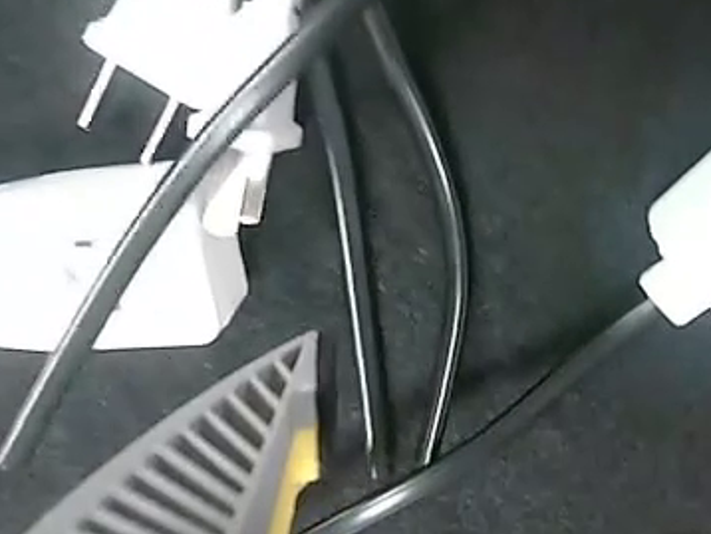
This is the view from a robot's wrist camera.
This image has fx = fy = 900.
Operator: How far is point 149,116 to the loose two-prong plug at pixel 185,26? In mm, please. Tell me briefly.
Robot: Close to 25 mm.
Operator: i need the depth for point 529,42
In mm, please. Answer in a sentence.
Robot: It's 155 mm away.
Operator: Estimate the distance between the camera and point 132,278. In mm, please. Tell me briefly.
Robot: Roughly 145 mm.
Operator: From point 529,42, how far is point 646,133? In mm, please. Tell me briefly.
Robot: Roughly 27 mm in a straight line.
Operator: How far away from the viewer does the loose two-prong plug at pixel 185,26 sit? In mm, please. Tell me briefly.
Robot: Estimated at 147 mm.
Operator: What distance separates point 646,133 from the camera? In mm, please. Tell me briefly.
Robot: About 159 mm.
Operator: What is the distance between the camera and point 149,116? In mm, please. Tell me briefly.
Robot: Maybe 167 mm.
